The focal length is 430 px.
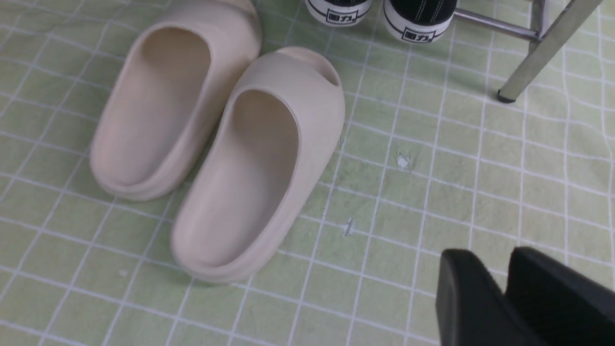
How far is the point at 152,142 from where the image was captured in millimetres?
448

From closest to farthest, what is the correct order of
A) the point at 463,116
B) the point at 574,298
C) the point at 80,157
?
the point at 574,298 → the point at 80,157 → the point at 463,116

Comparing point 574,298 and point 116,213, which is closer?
point 574,298

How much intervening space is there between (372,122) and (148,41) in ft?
0.809

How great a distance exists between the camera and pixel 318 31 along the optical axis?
1.758 ft

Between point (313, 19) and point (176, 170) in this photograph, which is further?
point (313, 19)

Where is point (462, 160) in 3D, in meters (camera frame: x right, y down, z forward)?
(0.168, -0.018, 0.474)

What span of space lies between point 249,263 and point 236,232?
1.37 inches

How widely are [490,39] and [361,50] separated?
0.552 ft

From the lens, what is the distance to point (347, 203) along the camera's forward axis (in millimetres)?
440

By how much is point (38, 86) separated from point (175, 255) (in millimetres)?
259

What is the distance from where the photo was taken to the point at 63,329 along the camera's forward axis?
0.366 m

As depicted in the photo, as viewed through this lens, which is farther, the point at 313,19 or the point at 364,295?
the point at 313,19

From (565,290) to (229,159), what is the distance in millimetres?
354

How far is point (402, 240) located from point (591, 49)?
0.379m

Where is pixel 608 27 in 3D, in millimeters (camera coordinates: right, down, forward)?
(402, -200, 581)

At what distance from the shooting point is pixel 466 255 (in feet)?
0.372

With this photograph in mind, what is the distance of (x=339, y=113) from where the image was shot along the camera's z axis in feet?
1.485

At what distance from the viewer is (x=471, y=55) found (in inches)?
21.17

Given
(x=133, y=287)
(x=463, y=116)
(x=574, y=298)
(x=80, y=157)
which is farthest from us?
(x=463, y=116)

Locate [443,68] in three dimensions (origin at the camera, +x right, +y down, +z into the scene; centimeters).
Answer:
(16.4, -13.0, 52.6)

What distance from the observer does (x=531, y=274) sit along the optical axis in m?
0.105

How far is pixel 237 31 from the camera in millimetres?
446
